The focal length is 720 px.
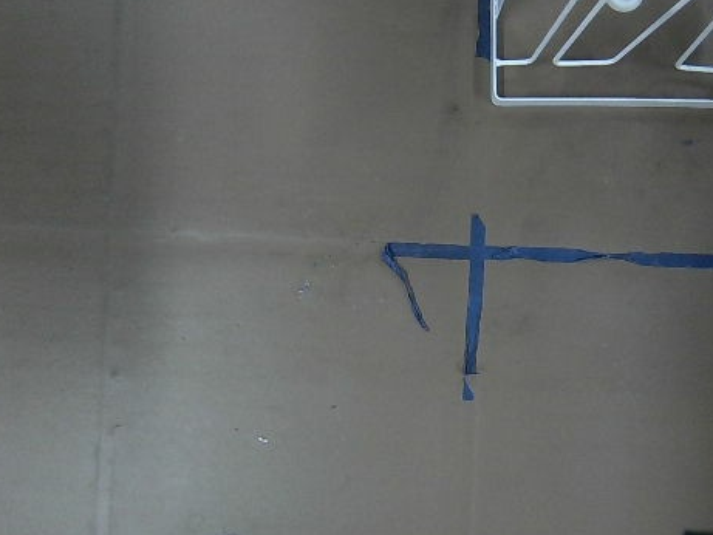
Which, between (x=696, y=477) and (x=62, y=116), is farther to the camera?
(x=62, y=116)

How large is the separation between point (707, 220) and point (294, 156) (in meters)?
0.290

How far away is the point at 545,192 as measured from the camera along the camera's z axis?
49.4 centimetres

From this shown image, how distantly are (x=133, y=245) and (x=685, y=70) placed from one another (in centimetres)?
40.1

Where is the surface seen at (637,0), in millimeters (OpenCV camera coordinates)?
(132, -125, 334)

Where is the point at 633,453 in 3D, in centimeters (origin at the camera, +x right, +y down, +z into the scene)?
(19.1, 12.9, 48.2)

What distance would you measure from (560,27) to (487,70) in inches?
2.31

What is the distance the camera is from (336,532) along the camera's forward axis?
1.605 ft

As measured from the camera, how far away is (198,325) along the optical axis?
1.642 ft

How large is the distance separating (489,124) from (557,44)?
0.073m

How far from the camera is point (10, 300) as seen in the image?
1.666 ft

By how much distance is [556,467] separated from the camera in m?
0.484

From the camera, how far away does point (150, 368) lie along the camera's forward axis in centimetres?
50.1

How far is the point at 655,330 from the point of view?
0.485 meters

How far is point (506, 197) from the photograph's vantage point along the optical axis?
49.5 cm

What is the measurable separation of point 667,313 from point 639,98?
151mm

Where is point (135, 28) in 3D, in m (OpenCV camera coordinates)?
(-0.152, -0.164, 0.512)

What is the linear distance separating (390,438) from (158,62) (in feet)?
0.997

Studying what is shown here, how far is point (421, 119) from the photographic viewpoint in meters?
0.500
